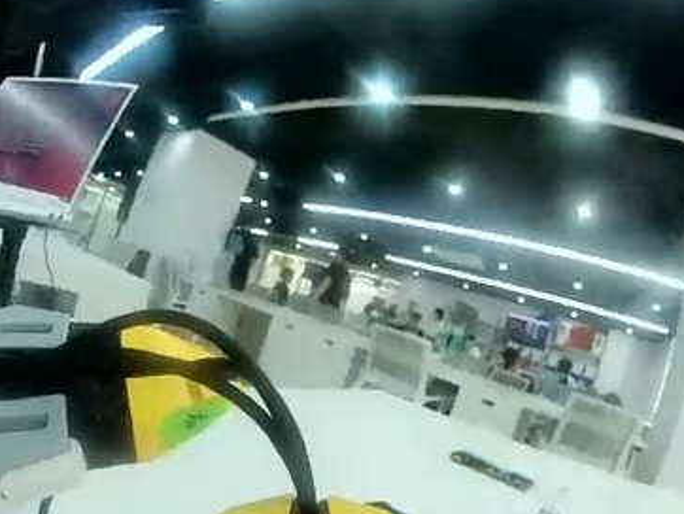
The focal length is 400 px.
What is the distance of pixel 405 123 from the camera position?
11.856 feet

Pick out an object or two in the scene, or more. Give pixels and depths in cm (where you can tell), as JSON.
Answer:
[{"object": "laptop", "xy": [44, 135], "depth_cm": 50.4}, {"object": "cable", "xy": [290, 431]}]

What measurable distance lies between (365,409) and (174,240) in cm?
376.9

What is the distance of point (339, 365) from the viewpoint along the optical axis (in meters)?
2.535

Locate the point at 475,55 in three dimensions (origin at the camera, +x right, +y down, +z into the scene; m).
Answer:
(0.932, -1.433, 2.457)

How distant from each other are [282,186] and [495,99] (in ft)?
11.040

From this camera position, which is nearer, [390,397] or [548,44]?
[390,397]

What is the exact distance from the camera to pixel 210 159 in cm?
445.6

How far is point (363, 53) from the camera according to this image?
284.3cm

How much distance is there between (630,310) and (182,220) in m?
5.695

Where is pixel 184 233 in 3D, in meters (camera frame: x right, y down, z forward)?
(-1.713, -0.288, 4.146)

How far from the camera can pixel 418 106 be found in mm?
3313

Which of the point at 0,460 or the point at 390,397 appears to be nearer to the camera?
the point at 0,460

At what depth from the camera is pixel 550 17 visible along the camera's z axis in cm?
185.1

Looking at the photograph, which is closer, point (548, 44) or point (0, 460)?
point (0, 460)

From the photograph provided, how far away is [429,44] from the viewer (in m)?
2.524

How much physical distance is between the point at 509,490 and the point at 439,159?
3.844m

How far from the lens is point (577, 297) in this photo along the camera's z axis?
4654mm
